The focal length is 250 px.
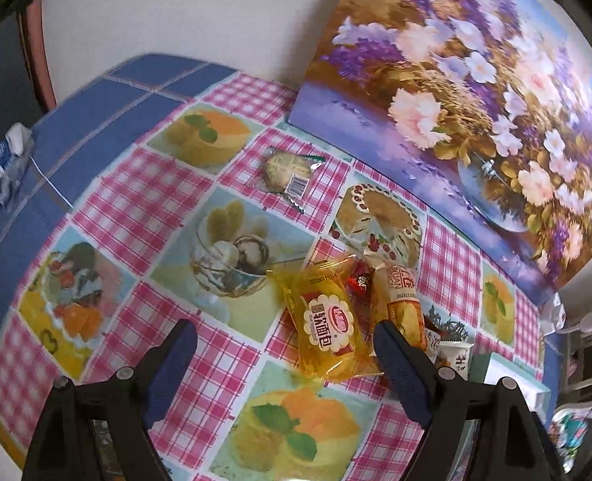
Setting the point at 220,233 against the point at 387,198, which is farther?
the point at 387,198

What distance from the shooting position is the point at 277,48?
0.339 metres

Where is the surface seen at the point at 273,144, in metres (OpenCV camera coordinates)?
(-0.027, -0.121, 0.298)

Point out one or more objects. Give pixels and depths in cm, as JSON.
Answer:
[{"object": "flower painting", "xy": [467, 98], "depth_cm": 21.3}, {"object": "small red sweet", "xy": [360, 279], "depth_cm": 22.0}, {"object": "pink checked cloth", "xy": [131, 187], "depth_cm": 22.3}, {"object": "orange packet", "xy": [402, 305], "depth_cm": 17.9}]

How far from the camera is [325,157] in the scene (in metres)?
0.310

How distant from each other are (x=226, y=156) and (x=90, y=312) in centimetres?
22.1

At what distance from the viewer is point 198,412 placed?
15.0 centimetres

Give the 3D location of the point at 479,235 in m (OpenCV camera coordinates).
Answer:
(0.284, -0.013, 0.309)

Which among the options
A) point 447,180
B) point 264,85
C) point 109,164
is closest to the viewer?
point 109,164

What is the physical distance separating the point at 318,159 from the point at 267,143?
7.0cm

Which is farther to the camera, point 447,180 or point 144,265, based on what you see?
point 447,180

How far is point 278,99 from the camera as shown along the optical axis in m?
0.357

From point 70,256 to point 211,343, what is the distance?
172mm

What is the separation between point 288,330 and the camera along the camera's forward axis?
20.0 centimetres

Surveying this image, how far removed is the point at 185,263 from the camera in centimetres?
20.4

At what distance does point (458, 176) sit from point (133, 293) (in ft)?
1.305

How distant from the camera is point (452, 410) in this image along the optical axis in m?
0.051

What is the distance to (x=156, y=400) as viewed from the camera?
6.0 cm
